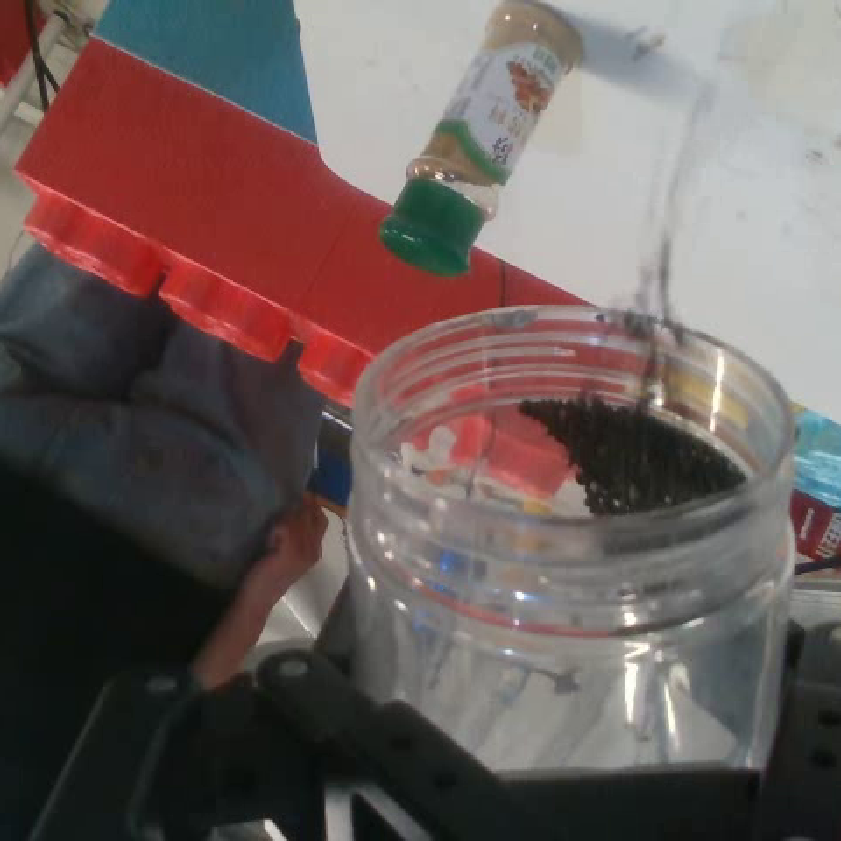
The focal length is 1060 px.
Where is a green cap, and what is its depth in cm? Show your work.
Position in the image: (435, 226)
Endpoints: (394, 207), (472, 246)
Apparent span = √((472 - 394)² + (246 - 207)²) = 87 px
Actual span ≈ 3.2 cm
Distance = focal length × actual span / apparent span = 1060 × 3.2 / 87 = 39.0 cm
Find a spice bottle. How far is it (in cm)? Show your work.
Position in the image: (531, 48)
Endpoints: (443, 116), (518, 156)
Apparent span = √((518 - 443)² + (156 - 116)²) = 85 px
Actual span ≈ 3.1 cm
Distance = focal length × actual span / apparent span = 1060 × 3.1 / 85 = 38.7 cm
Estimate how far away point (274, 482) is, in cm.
113.5
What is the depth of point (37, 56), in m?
2.407
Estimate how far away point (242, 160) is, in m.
0.959
